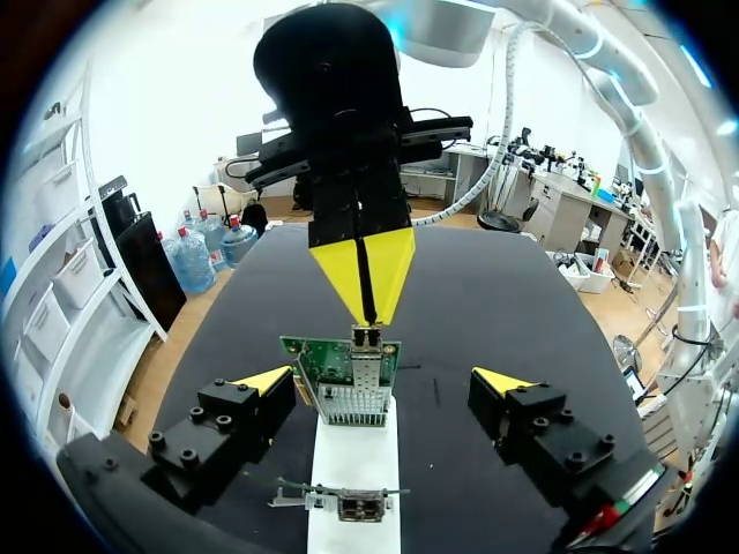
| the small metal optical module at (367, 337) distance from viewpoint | 123 mm. |
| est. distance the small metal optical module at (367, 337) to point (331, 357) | 29 mm. |
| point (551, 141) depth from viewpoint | 2060 mm. |
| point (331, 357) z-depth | 135 mm. |
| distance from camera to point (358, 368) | 133 mm. |
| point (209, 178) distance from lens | 1933 mm. |
